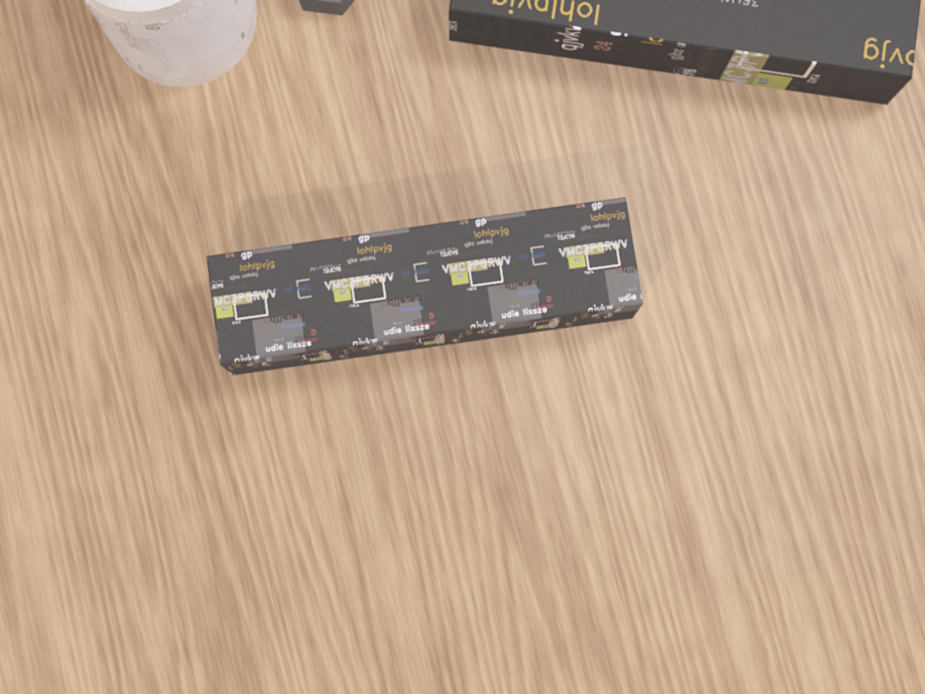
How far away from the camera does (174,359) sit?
0.707 metres

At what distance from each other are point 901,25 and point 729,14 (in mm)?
75

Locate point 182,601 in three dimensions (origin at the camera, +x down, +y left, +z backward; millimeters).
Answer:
(112, 123, -692)

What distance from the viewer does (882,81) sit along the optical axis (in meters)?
0.694

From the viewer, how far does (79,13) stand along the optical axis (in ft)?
2.390

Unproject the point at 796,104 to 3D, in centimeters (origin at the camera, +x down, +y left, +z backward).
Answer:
(-11.2, -15.4, -72.4)

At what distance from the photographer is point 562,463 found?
70.1 centimetres

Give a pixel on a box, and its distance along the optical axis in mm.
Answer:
(424, 286), 669 mm

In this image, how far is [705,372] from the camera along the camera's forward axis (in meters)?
0.707

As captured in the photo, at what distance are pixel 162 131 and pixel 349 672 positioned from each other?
0.259m

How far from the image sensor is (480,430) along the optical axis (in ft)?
2.307

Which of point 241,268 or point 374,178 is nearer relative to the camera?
point 241,268

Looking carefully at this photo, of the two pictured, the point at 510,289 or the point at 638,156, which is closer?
the point at 510,289

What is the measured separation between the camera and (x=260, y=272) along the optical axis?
2.196ft

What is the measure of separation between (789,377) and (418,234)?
7.10 inches

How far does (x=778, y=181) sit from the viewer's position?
2.360 feet

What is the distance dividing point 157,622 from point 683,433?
0.247 m

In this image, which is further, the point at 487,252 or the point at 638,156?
the point at 638,156
